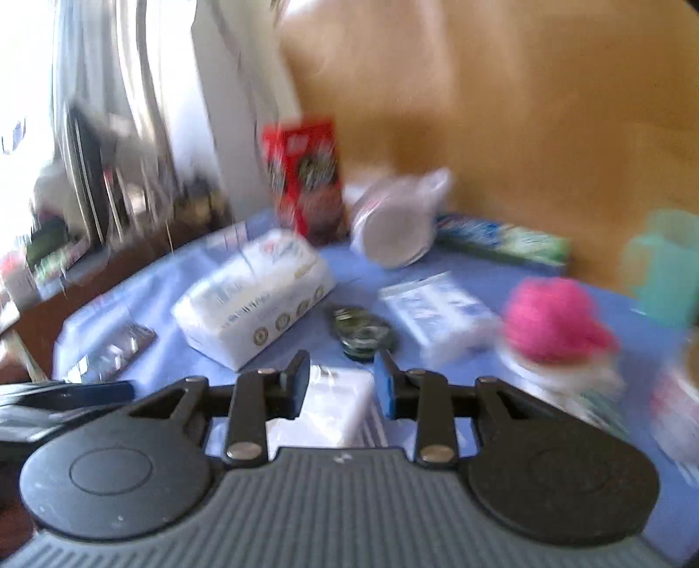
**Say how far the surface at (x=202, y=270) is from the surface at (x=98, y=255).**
37.7 centimetres

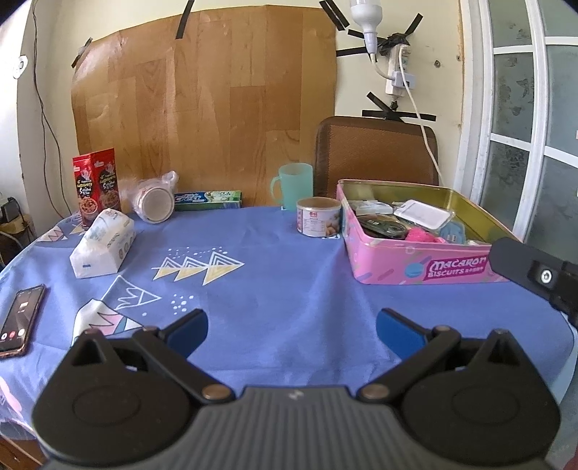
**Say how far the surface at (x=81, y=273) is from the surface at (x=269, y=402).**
41.9 centimetres

